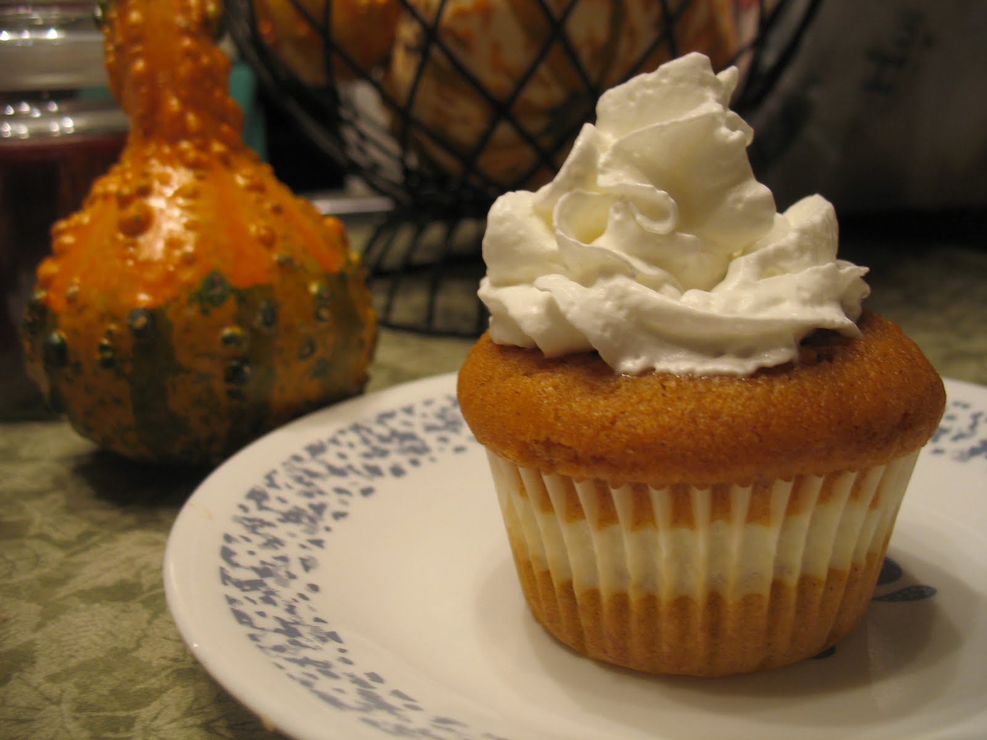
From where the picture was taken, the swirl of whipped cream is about 19.6 cm away.
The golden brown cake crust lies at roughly 17.8 cm from the camera.
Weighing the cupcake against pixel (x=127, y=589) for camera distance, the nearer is the cupcake.
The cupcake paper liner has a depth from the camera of 18.9 cm.
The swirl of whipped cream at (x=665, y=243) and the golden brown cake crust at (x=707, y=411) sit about 3.0 cm from each other.
